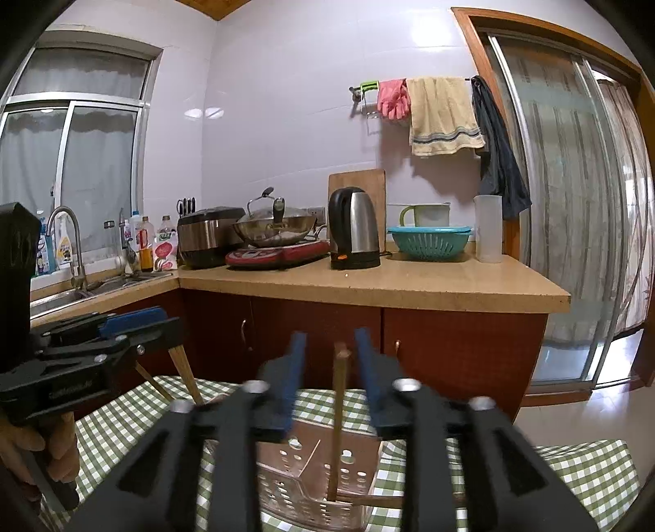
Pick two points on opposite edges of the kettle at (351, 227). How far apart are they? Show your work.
True size ≈ 13.8 cm
Endpoints: (329, 229), (376, 226)
Size in pixels = √((376 - 329)² + (229 - 226)²) = 47 px
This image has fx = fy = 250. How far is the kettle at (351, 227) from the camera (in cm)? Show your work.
Depth = focal length × true size / size in pixels = 250 × 13.8 / 47 = 73.4 cm
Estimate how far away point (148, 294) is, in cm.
68.3
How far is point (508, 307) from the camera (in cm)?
38.7
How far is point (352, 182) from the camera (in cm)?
102.6
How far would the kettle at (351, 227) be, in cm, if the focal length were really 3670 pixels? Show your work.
Depth = focal length × true size / size in pixels = 3670 × 13.8 / 47 = 1077.6 cm
